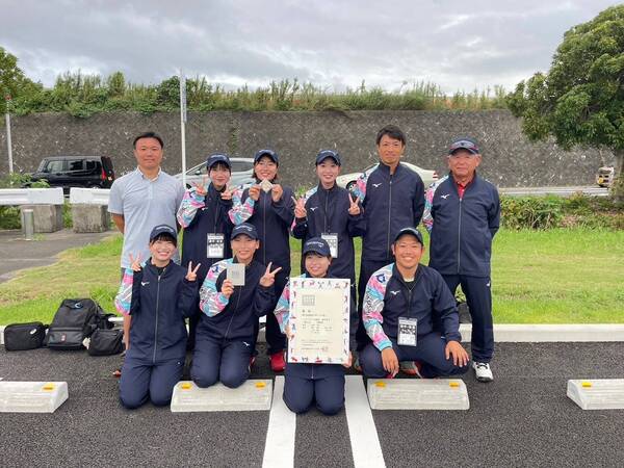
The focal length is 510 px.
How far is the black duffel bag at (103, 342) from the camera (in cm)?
500.8
